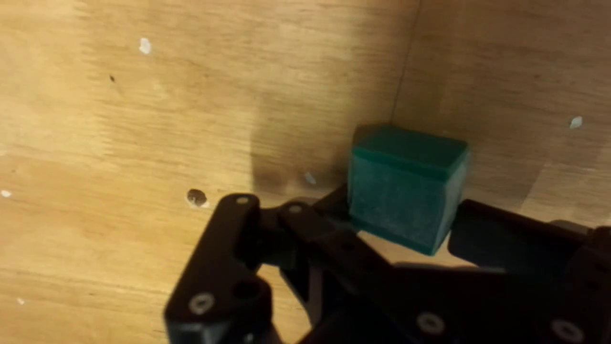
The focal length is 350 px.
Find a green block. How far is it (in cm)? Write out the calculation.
Location: (394, 196)
Opposite edges: (390, 241), (415, 131)
Span in pixels = sqrt((415 - 390)**2 + (241 - 131)**2) = 113 px
Actual span ~ 4.4 cm
Depth = focal length * actual span / span in pixels = 350 * 4.4 / 113 = 13.6 cm
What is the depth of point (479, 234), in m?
0.135
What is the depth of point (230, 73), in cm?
13.6
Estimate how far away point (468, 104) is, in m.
0.136
